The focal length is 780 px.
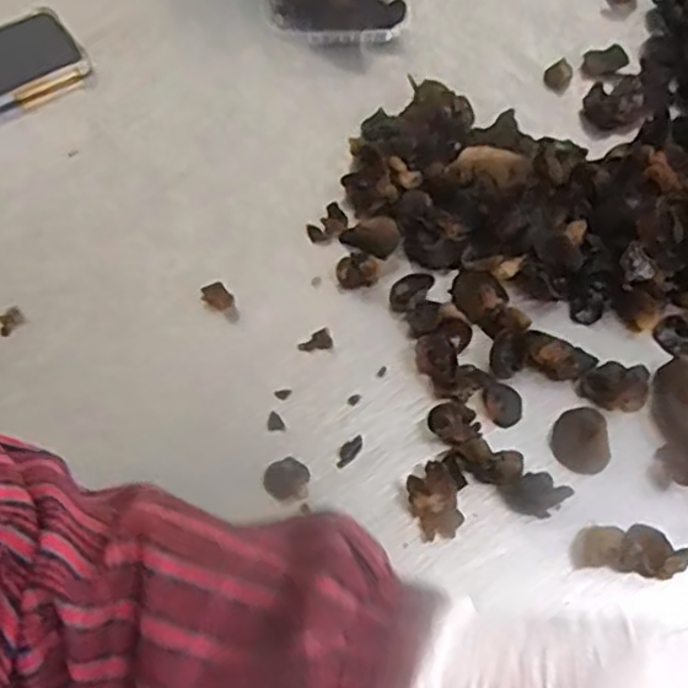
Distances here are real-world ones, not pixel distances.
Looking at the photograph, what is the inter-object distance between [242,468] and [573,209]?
0.311 meters

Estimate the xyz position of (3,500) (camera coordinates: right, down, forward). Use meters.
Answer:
(-0.133, 0.062, 0.315)

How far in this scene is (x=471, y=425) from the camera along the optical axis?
0.490 meters

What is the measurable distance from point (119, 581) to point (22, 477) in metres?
0.065

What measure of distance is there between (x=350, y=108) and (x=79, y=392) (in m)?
0.316

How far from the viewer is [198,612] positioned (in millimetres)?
291

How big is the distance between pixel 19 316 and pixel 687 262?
1.549 feet

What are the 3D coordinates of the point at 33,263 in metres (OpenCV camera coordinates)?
(-0.222, -0.057, 0.583)

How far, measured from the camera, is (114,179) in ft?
2.016

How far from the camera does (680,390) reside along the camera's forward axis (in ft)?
1.658

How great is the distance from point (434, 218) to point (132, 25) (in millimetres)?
345

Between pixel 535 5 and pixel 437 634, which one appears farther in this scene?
pixel 535 5

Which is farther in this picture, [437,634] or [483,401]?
[483,401]

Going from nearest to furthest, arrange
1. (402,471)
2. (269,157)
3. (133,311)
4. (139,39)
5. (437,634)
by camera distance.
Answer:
(437,634)
(402,471)
(133,311)
(269,157)
(139,39)

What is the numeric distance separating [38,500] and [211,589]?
86 millimetres

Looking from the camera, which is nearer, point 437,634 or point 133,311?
point 437,634

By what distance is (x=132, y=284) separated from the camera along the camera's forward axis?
57.1 cm

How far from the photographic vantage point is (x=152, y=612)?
29.2 cm

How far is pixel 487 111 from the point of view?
662 millimetres

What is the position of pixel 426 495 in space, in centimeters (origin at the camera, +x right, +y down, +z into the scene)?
(5.1, 9.3, 46.6)

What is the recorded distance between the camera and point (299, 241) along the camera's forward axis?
0.583 meters

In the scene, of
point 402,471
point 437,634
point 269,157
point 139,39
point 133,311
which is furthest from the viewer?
point 139,39

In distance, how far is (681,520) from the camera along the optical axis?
47.7 centimetres
